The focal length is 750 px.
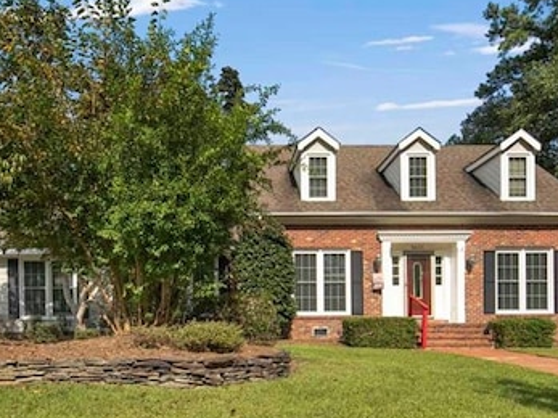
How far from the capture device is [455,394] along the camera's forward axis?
9.61 m

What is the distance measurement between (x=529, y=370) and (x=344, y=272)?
680 cm

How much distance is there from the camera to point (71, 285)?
1838cm

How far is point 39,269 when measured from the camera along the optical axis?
18.7 m

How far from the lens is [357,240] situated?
19120 millimetres

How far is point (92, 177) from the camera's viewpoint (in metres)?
11.1

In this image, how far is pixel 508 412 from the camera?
28.2 ft

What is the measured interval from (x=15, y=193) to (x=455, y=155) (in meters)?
14.9

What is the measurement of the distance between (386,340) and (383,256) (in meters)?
2.61

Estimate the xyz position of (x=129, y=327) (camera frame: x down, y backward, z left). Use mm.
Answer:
(1880, -11919, 2390)

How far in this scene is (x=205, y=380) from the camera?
9.77 meters

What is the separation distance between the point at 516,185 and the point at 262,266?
7.49 metres

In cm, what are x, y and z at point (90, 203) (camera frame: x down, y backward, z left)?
(-8, -1101, 281)

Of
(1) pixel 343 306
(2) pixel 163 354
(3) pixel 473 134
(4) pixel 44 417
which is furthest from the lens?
(3) pixel 473 134

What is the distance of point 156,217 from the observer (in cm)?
1028

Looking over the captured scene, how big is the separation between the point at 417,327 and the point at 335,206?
3.61 metres

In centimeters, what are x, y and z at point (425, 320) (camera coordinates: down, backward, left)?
(256, -1758, -336)

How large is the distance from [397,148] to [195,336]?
10999mm

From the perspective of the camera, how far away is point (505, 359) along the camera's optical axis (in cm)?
1502

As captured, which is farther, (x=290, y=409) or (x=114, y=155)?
(x=114, y=155)

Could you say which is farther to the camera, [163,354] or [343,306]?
[343,306]

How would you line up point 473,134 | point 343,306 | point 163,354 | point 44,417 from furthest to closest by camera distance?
point 473,134, point 343,306, point 163,354, point 44,417

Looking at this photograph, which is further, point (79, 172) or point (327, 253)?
point (327, 253)
